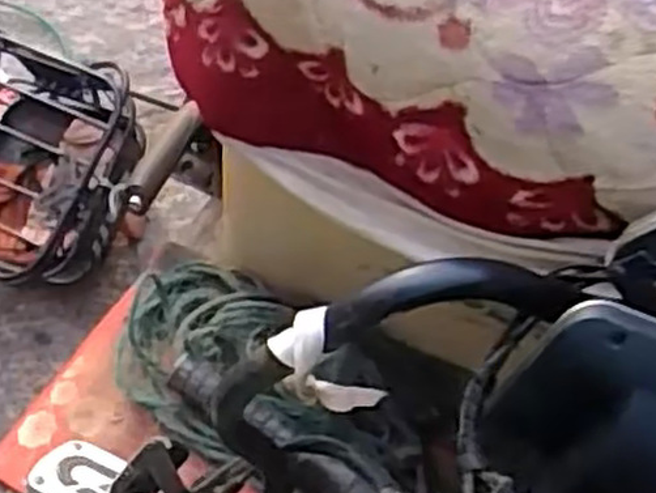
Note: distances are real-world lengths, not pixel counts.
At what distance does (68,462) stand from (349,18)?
1.279ft

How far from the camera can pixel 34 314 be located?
4.036 ft

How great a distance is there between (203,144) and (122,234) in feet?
1.159

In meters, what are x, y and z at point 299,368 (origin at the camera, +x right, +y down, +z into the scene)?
(-0.016, 0.066, 0.511)

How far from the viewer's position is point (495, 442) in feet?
1.771

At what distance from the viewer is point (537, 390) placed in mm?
499

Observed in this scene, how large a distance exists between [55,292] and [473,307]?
68.0 centimetres

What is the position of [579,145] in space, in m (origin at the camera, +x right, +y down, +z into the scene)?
(0.134, -0.055, 0.541)

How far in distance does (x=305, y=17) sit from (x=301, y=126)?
0.088m

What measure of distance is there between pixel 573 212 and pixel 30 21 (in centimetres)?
122.0

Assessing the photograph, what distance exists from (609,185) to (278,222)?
43.9 cm

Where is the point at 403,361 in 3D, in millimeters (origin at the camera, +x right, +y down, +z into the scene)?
(62, 99, 829)

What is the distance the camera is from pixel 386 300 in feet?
1.616

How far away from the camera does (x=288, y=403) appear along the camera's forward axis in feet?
2.585

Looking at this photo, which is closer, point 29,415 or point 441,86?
point 441,86

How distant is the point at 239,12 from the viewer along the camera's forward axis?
1.970 feet

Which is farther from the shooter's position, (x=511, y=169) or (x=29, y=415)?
(x=29, y=415)

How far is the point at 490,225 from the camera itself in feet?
2.007

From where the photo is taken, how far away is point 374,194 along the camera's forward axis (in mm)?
642

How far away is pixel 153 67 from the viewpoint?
1.512 metres
